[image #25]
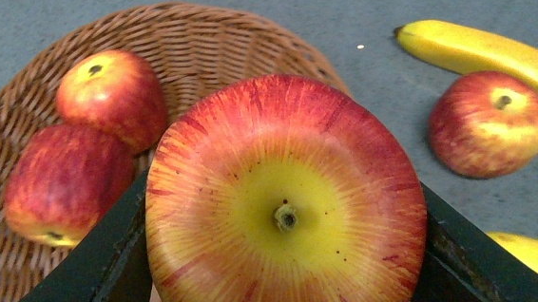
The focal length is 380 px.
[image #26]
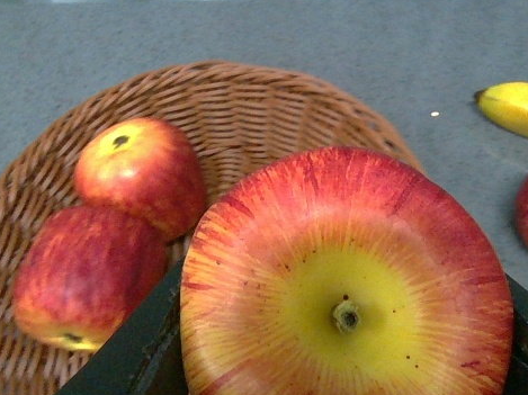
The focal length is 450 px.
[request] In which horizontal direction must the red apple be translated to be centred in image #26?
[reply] right
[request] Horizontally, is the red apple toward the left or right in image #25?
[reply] left
